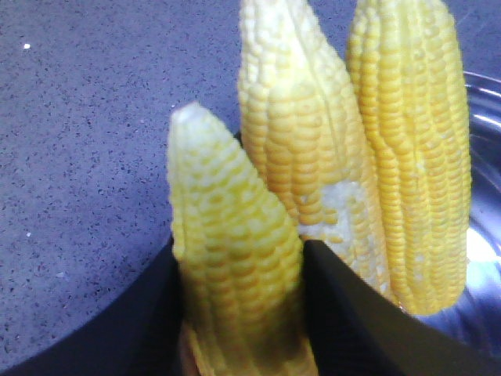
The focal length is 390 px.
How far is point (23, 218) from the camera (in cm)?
27.4
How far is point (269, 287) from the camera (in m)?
0.101
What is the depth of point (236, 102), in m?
0.328
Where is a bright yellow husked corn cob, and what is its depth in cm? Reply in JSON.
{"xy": [239, 246], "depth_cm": 10.6}
